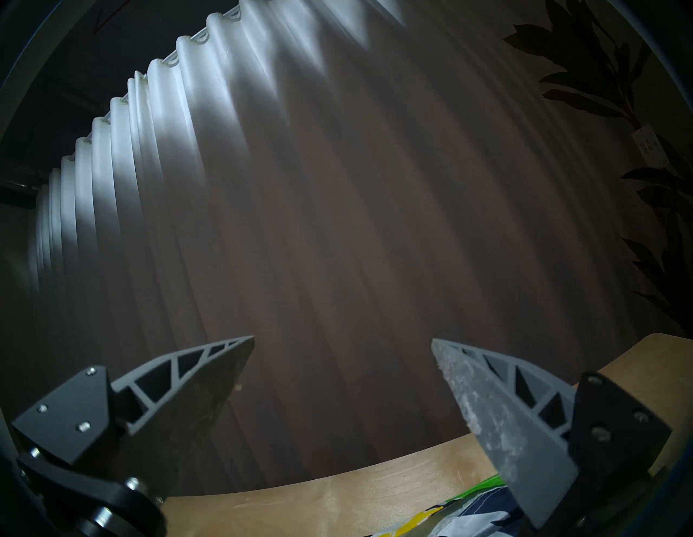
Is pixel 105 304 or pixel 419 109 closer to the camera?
pixel 419 109

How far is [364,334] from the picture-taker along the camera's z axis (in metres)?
0.875

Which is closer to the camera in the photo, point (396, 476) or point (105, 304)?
point (396, 476)

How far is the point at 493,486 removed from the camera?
160 millimetres

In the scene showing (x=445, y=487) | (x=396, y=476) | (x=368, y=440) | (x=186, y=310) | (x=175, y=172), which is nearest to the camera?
(x=445, y=487)

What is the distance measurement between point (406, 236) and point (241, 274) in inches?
25.02

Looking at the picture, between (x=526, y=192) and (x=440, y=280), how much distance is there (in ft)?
1.310

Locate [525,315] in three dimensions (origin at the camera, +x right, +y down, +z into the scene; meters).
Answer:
(0.561, 0.149, 0.754)

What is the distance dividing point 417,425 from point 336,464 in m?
0.328

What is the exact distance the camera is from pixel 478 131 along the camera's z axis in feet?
2.734

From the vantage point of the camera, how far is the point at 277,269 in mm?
985

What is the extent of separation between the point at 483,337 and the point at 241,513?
2.480 ft

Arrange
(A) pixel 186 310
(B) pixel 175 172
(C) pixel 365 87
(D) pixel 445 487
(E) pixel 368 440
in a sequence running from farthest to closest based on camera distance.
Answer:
1. (B) pixel 175 172
2. (A) pixel 186 310
3. (C) pixel 365 87
4. (E) pixel 368 440
5. (D) pixel 445 487

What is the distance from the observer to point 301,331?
933 mm

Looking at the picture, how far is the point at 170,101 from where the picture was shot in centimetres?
125.6

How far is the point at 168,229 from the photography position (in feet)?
3.747

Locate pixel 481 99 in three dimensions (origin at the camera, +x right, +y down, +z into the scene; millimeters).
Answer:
(489, -592, 838)

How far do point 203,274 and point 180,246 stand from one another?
19.4 centimetres

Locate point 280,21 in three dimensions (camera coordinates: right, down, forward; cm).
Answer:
(-31.4, -124.4, 113.4)

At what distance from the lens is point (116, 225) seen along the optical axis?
1.237 m

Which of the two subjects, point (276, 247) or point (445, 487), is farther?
point (276, 247)

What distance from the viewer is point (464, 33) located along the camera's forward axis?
2.865ft

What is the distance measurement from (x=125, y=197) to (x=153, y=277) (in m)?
0.511
